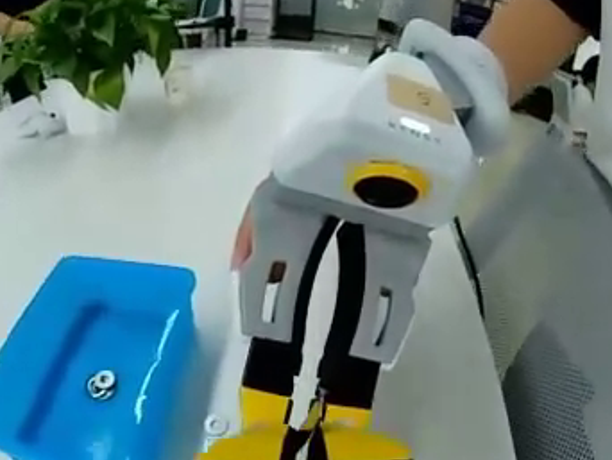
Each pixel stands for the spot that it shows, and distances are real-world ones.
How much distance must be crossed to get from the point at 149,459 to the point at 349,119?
21.0cm

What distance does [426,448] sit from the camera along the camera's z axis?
21.3 cm

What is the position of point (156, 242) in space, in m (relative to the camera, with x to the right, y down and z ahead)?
(-0.157, 0.012, 0.375)

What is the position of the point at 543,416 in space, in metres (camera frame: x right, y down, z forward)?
(0.201, 0.152, 0.243)

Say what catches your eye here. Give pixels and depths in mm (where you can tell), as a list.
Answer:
- small pale ring (217,426)
- potted plant (88,27): 452 mm
- container (45,396): 208 mm

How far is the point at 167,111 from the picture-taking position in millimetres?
747

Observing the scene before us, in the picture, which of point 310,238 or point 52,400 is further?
point 52,400

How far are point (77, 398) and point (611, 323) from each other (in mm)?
421

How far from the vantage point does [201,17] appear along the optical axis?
153.6 cm

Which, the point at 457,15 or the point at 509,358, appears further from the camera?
the point at 457,15

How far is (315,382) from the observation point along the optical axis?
256 millimetres

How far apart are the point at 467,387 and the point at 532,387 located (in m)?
0.080

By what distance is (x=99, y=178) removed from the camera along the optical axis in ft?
1.601

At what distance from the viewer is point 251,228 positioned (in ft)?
0.537

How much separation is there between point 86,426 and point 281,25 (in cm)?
663.1

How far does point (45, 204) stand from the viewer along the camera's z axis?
0.421m

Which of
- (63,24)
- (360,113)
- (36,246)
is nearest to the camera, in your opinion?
(360,113)

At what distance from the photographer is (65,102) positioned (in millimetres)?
588
